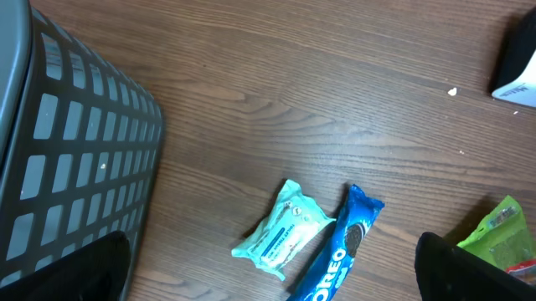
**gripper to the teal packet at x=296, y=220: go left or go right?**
right

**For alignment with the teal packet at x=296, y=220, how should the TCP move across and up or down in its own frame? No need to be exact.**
right: 4 centimeters; down: 17 centimeters

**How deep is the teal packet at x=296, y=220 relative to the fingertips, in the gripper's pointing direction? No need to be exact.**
approximately 21 centimeters

